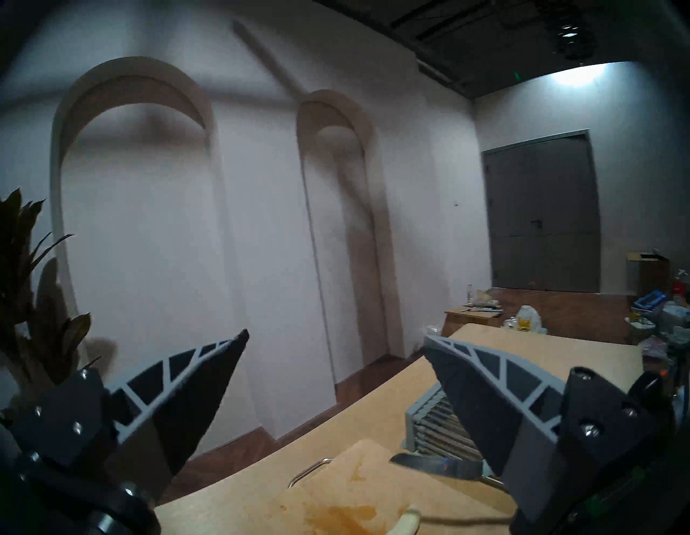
Question: what is distance of point (156,268) to the camera
(Unit: m) Number only.
Answer: 1.28

Question: Quick one: depth of point (345,443)? (Unit: m) Number only.
Answer: 0.50

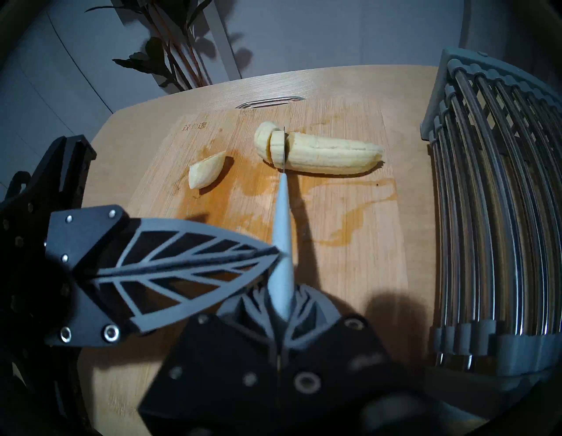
Question: what is distance of point (377,231) to the camera
(Unit: m) Number only.
Answer: 0.15

Question: Quick one: depth of point (323,33)? (Unit: m) Number only.
Answer: 1.08

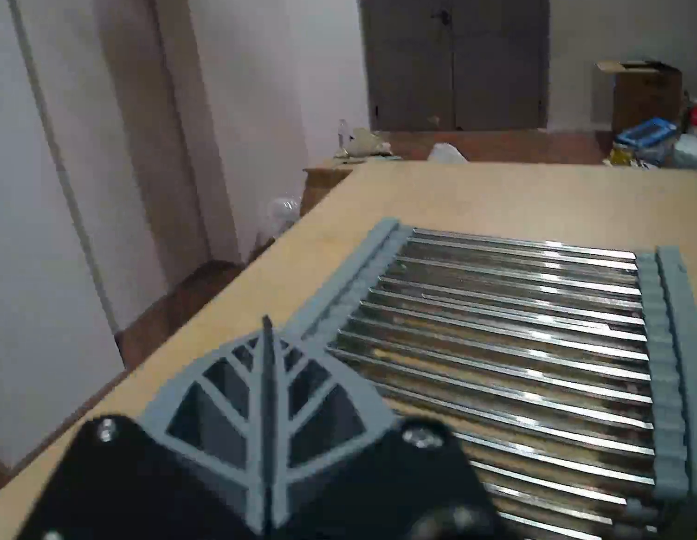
Question: what is distance of point (185,346) to the camera
(Unit: m) Number only.
Answer: 0.41

Question: Quick one: depth of point (234,97)? (Unit: m) Number only.
Answer: 1.97

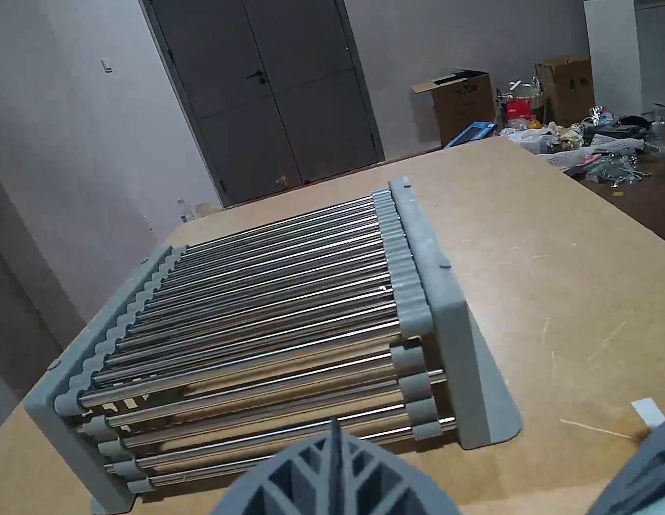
Question: what is distance of point (597,178) to the camera
(Unit: m) Number only.
Answer: 2.44

Question: Quick one: depth of point (130,32)? (Unit: m) Number only.
Answer: 3.59

